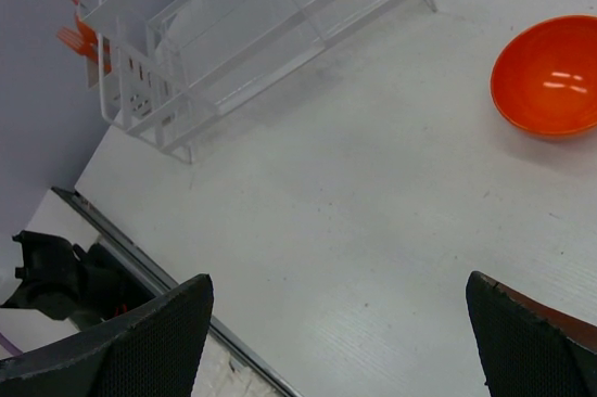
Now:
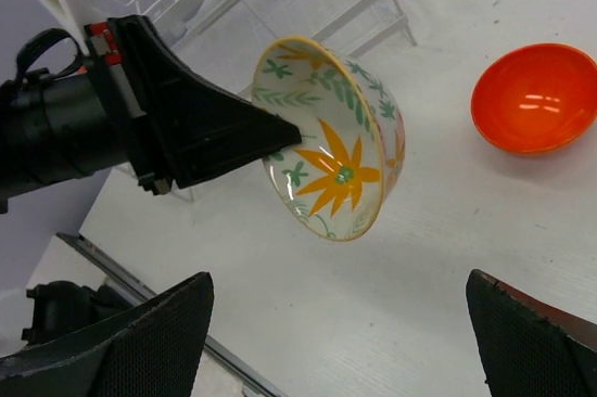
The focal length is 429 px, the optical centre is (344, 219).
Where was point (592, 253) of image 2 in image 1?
out of view
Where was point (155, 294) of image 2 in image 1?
[148, 256]
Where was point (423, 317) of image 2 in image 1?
[421, 301]
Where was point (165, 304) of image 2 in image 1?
on the gripper
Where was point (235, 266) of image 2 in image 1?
[229, 233]
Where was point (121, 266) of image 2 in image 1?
[114, 225]
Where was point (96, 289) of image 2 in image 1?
[87, 248]
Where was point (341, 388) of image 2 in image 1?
[330, 368]
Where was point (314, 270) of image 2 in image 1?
[311, 244]
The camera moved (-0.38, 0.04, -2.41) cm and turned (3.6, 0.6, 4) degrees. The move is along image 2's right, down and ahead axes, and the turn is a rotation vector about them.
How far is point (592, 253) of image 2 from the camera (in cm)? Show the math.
Same point in image 1: out of view, so can't triangulate
Estimated depth ≈ 37.1 cm
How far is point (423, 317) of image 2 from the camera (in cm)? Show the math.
Same point in image 1: (421, 301)
Lens distortion: small
Corrected for the turn = (421, 301) rotated by (-3.6, -0.6, -4) degrees = (424, 324)
Parallax in y = 324 − 317 = 7 px, too small to triangulate
Estimated depth ≈ 42.2 cm
